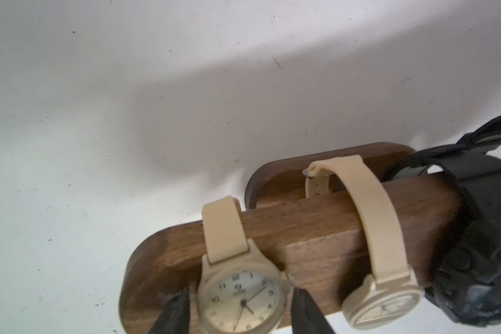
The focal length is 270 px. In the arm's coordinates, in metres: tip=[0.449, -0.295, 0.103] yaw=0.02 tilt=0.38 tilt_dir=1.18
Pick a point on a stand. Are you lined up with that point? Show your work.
Stand: at (315, 243)
Going straight down, the gripper lands at: (242, 303)
Gap right in the picture ≈ 0.027 m
Gap up in the picture ≈ 0.018 m
Picture right, in the arm's axes = (cos(yaw), sin(yaw)) = (cos(0.02), sin(0.02)) = (1.000, 0.020)
Picture up, in the arm's axes = (-sin(yaw), cos(yaw)) = (-0.020, 1.000)
Move = gap right * picture right + gap up * picture up = 0.027 * (1.000, 0.020) + 0.018 * (-0.020, 1.000) = (0.027, 0.019) m
Goal = tip + move = (0.449, -0.295) + (0.027, 0.019) = (0.476, -0.276) m
Distance to move = sqrt(0.027^2 + 0.019^2) = 0.033 m
Lined up (within 0.02 m)? 0.033 >= 0.02, so no
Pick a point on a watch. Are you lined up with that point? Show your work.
Watch: at (244, 303)
Going straight down, the gripper lands at: (242, 303)
Gap right in the picture ≈ 0.000 m
Gap up in the picture ≈ 0.003 m
Picture right, in the arm's axes = (cos(yaw), sin(yaw)) = (cos(0.02), sin(0.02)) = (1.000, 0.020)
Picture up, in the arm's axes = (-sin(yaw), cos(yaw)) = (-0.020, 1.000)
Move = gap right * picture right + gap up * picture up = 0.000 * (1.000, 0.020) + 0.003 * (-0.020, 1.000) = (0.000, 0.003) m
Goal = tip + move = (0.449, -0.295) + (0.000, 0.003) = (0.449, -0.292) m
Distance to move = sqrt(0.000^2 + 0.003^2) = 0.003 m
Lined up (within 0.02 m)? 0.003 < 0.02, so yes
